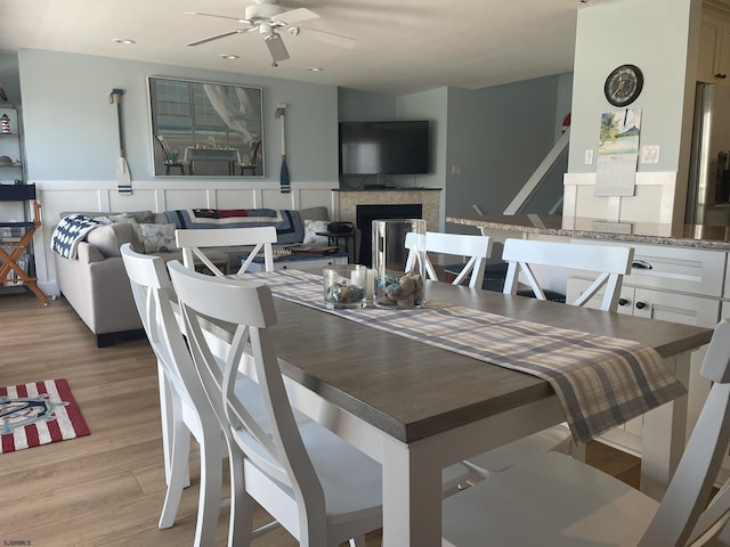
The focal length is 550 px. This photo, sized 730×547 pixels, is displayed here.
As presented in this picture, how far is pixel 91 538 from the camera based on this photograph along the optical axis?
1718 mm

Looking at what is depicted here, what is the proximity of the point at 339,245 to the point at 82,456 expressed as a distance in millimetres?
4262

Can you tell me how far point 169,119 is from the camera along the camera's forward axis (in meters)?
6.00

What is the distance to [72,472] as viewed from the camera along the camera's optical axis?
83.7 inches

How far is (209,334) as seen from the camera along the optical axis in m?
1.47

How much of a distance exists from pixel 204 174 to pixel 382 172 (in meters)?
2.35

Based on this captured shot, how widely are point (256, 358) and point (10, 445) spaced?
2025 millimetres

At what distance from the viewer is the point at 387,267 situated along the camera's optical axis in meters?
1.54

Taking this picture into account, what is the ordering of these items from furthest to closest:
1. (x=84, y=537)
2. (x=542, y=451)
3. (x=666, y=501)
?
(x=84, y=537), (x=542, y=451), (x=666, y=501)

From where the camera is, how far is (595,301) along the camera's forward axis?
2.36 metres

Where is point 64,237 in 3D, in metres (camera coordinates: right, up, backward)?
(-2.37, 0.28, -4.34)

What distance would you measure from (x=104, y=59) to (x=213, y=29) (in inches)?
67.8

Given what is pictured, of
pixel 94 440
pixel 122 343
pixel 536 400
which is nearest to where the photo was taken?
pixel 536 400

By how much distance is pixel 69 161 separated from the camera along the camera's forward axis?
5.60m

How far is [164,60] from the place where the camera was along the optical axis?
582 centimetres

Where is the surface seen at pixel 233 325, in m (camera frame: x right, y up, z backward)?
(-0.31, -0.12, -1.30)

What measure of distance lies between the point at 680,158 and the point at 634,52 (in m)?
0.83

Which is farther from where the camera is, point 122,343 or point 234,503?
point 122,343

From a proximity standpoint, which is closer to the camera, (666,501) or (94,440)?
(666,501)

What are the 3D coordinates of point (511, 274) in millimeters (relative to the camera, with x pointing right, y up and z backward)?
(512, -2, -1927)

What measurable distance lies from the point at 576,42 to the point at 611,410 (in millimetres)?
4053

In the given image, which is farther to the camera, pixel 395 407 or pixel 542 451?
pixel 542 451

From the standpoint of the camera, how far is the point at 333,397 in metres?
0.92
